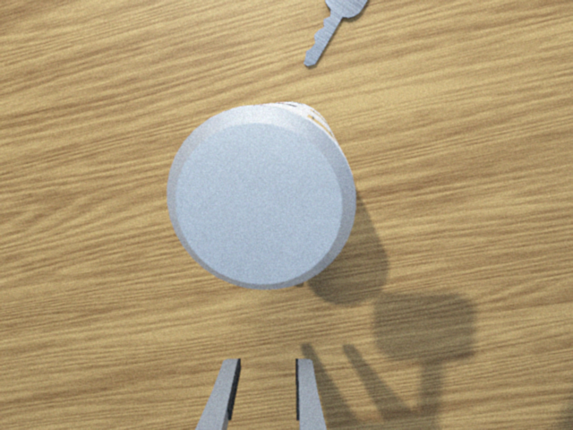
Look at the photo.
Query: Need the closer of the can at x=262, y=195 and the key at x=331, y=24 to the camera.
Result: can
Query: How far from the camera would you say pixel x=571, y=203 is? (Unit: mm)
Result: 224
Query: For this image, determine the depth of pixel x=355, y=1. (Unit: mm)
Result: 197
Query: Does pixel x=125, y=382 or pixel x=409, y=185 sit farther from the camera?
Result: pixel x=125, y=382
Query: Let me know the depth of pixel x=277, y=310. (Unit: mm)
Result: 261
Query: Less than 310 mm from the camera: is that where pixel x=48, y=116 is?
Result: yes
